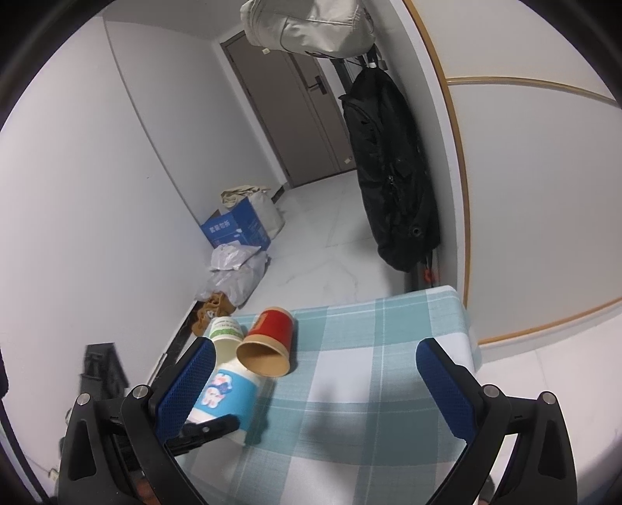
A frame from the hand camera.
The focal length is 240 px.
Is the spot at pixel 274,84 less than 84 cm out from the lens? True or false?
False
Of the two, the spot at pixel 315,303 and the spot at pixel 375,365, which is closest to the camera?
The spot at pixel 375,365
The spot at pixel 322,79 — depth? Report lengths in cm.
171.5 cm
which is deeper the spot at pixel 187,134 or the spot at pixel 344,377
The spot at pixel 187,134
